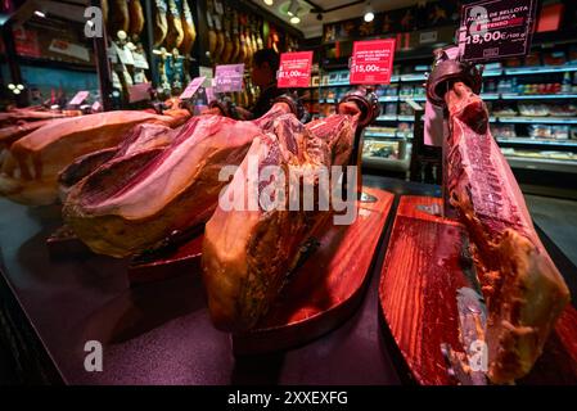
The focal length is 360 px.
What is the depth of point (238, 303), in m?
0.62
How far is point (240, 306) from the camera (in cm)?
62.3
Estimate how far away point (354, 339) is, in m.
0.78
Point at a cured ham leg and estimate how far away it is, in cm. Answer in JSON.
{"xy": [501, 240], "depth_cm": 58.4}
